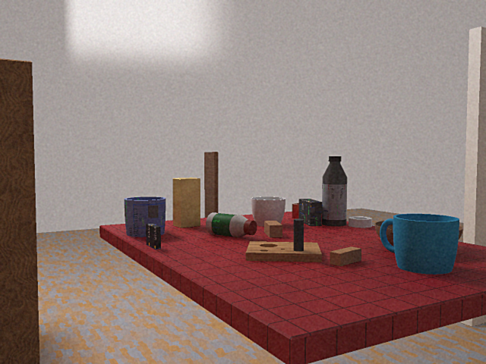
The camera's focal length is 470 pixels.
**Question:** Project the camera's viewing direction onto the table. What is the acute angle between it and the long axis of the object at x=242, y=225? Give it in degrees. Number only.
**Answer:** 55

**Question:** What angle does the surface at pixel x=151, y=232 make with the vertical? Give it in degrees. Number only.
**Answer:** 0

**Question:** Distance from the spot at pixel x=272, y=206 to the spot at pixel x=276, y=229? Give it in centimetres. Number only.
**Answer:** 14

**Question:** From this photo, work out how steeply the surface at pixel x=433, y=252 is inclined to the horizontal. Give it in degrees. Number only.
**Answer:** 84

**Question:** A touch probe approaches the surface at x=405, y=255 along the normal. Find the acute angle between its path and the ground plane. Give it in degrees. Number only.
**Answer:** 9

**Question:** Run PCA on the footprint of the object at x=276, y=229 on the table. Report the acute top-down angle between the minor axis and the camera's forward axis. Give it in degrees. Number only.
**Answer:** 83

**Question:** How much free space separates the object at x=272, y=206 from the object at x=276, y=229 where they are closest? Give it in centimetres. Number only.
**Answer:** 7

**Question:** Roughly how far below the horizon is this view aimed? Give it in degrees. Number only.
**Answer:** 3

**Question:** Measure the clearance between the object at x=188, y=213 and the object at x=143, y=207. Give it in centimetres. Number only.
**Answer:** 4

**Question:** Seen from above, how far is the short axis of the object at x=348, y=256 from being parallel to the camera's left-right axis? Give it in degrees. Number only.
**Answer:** 48

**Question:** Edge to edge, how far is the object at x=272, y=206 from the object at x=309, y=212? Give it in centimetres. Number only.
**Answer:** 5

